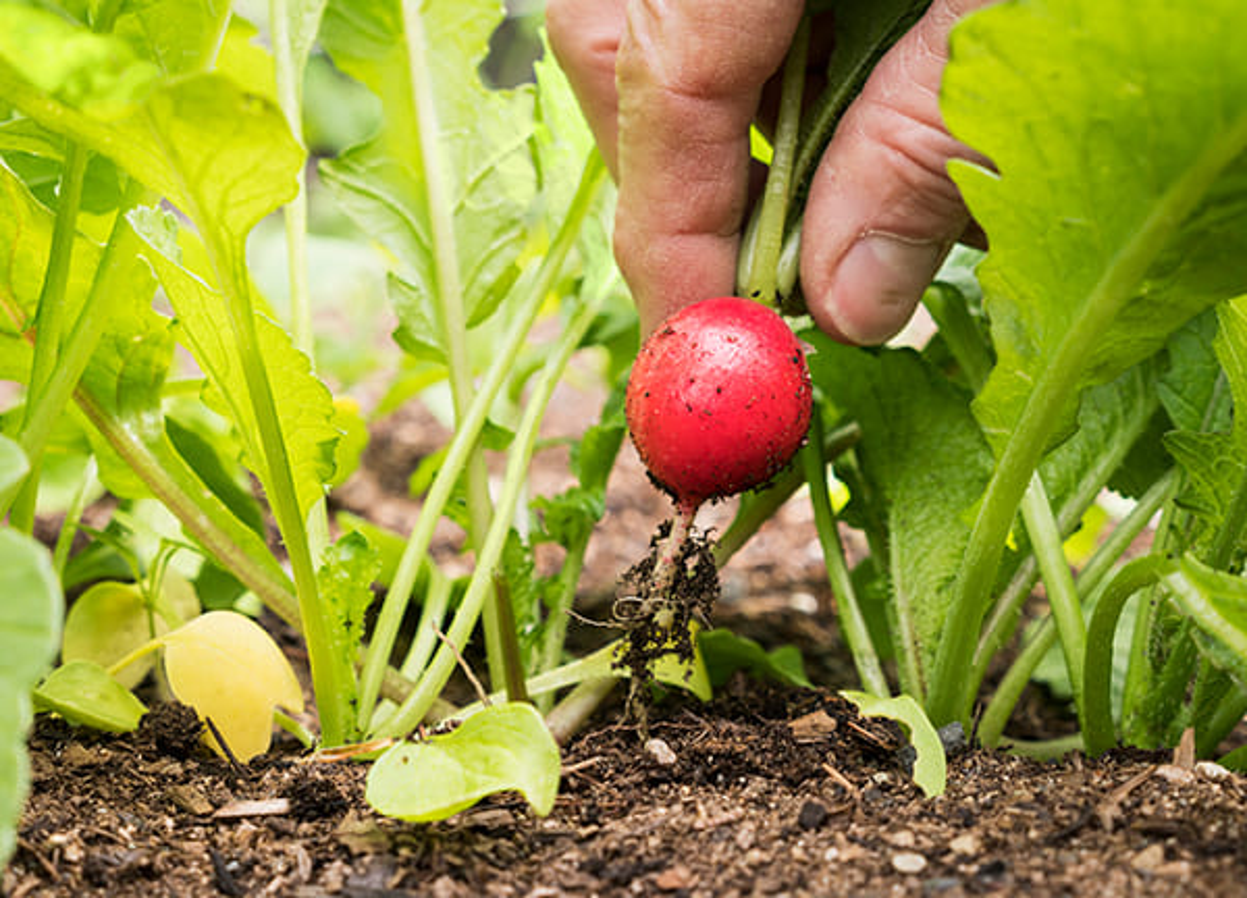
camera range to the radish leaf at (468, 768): 208 mm
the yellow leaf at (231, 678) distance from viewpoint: 245 mm
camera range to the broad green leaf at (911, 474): 273 mm
